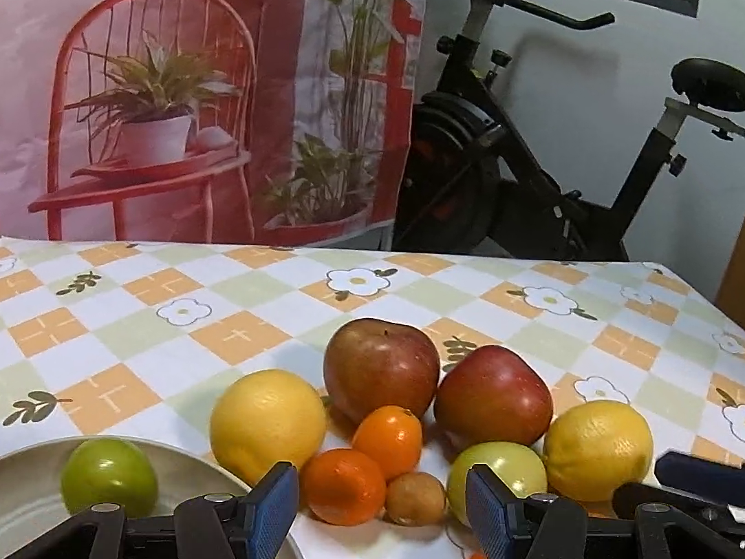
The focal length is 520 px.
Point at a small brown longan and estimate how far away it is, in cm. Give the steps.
Location: (414, 498)
Endpoints: (386, 499), (446, 499)
Span in the image = 446 - 386 = 60 px
True span ≈ 2.8 cm
Distance from the camera = focal length · true span / span in the image = 520 · 2.8 / 60 = 24.3 cm
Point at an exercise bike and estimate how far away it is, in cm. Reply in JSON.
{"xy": [456, 199], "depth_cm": 138.1}
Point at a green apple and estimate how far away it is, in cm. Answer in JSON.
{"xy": [104, 470], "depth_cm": 18.8}
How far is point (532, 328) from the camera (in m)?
0.42
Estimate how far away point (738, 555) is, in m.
0.07
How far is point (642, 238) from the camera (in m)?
1.32
